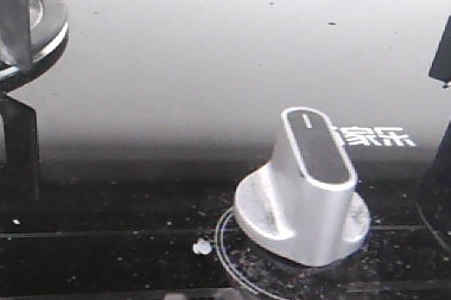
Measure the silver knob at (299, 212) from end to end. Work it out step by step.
Real size: about 3.7 cm
Opposite edges: (276, 252), (341, 146)
Size in the image = sqrt((341 - 276)^2 + (252 - 146)^2) = 124 px
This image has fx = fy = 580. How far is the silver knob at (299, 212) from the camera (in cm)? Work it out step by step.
Distance from the camera = focal length * real size / size in the image = 580 * 3.7 / 124 = 17.3 cm
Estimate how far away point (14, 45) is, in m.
0.257
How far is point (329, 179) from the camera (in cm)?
16.0
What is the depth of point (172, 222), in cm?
19.9
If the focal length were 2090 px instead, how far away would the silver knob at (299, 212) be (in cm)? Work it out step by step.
Distance from the camera = focal length * real size / size in the image = 2090 * 3.7 / 124 = 62.4 cm
